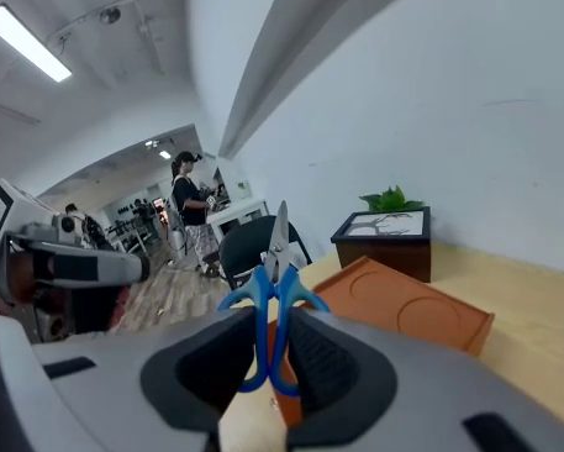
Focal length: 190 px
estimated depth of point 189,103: 7.7ft.
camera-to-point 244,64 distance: 2.1ft.
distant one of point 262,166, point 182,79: Point 182,79.
